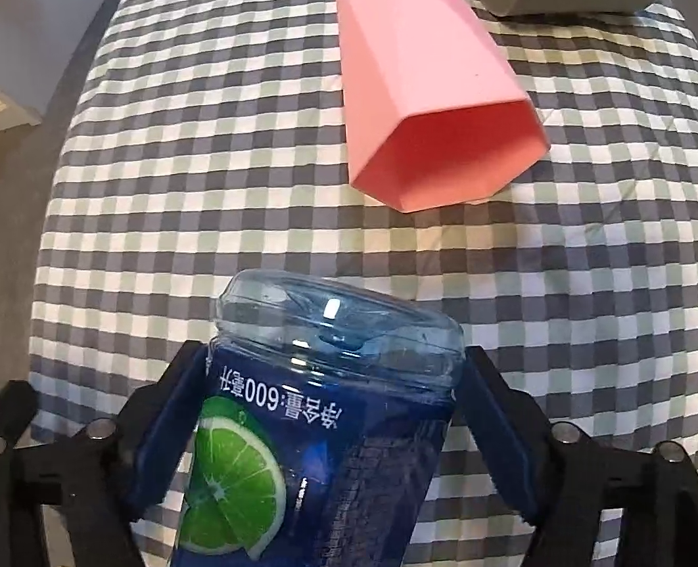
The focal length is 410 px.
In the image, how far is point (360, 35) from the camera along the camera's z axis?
0.11 metres

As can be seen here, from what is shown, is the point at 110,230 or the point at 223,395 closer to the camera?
the point at 223,395

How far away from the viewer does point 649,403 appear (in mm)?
124

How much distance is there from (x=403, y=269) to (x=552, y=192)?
2.71 inches

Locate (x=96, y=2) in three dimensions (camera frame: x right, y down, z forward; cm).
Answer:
(-85.1, -92.1, 91.4)

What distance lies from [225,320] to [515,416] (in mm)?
72

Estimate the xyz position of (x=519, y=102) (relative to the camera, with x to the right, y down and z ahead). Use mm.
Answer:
(46, -46, 92)

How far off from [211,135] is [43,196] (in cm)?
95.2

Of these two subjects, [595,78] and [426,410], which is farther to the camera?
[595,78]

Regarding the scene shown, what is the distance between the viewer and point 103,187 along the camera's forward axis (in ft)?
0.57

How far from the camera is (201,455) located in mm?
83

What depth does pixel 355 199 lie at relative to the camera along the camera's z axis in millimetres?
156

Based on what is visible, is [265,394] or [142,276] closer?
[265,394]

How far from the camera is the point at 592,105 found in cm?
14.8

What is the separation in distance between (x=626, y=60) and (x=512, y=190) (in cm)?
11.0

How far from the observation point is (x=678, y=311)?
0.420ft

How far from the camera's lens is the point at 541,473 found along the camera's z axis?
0.07 m
